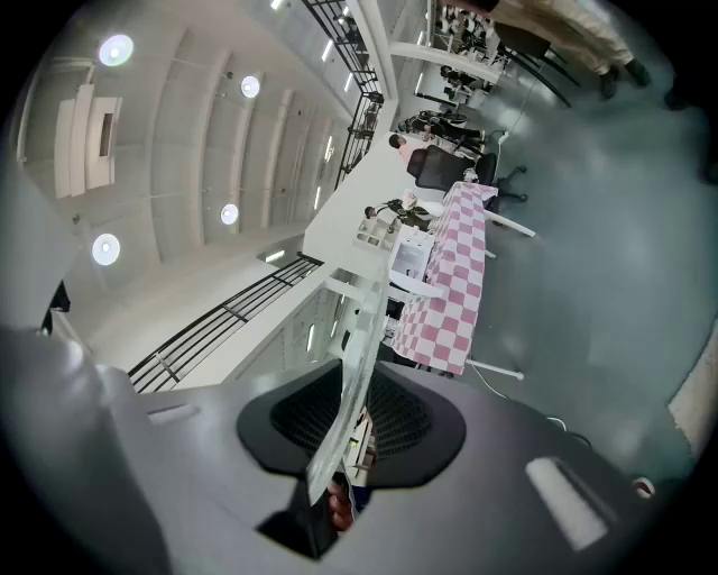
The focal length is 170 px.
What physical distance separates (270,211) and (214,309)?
173.33 inches

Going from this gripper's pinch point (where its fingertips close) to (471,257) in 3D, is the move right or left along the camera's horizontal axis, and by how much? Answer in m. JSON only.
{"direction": "right", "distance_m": 0.624}

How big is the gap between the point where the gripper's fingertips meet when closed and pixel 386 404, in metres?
0.04

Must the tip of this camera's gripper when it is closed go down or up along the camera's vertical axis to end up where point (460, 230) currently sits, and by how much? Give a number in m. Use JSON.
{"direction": "up", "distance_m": 0.362}

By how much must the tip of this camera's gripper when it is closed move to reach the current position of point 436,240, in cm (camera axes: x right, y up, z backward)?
(50.5, 33.4, -92.0)

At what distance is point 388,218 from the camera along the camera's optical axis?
323.4 cm

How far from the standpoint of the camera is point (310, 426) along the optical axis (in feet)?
0.24

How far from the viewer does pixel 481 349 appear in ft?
4.24

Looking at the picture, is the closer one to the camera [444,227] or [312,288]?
[444,227]

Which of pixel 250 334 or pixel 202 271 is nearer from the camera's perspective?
pixel 250 334

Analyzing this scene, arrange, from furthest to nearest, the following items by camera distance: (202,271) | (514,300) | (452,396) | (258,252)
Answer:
(258,252)
(202,271)
(514,300)
(452,396)

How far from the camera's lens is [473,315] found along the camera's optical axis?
2.490 feet

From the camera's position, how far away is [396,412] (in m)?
0.07

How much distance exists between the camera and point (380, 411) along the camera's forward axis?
8.3cm

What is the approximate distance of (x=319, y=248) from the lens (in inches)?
188.59

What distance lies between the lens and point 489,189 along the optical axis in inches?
36.70

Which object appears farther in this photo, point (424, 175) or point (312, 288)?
point (312, 288)

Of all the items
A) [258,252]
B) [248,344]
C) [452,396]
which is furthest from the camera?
[258,252]

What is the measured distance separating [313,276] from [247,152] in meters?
4.45

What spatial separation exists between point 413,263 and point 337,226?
3683 millimetres

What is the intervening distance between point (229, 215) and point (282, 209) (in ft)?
9.66

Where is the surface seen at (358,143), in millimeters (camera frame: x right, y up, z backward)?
(-49, 4799, -4810)

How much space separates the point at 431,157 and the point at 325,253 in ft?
12.18

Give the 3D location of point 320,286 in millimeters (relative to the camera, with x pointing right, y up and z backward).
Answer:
(-986, -66, -4167)

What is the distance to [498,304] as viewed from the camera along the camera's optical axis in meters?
1.28

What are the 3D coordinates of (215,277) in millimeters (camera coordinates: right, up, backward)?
(-3468, 153, -3381)

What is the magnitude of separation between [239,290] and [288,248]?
9.267 feet
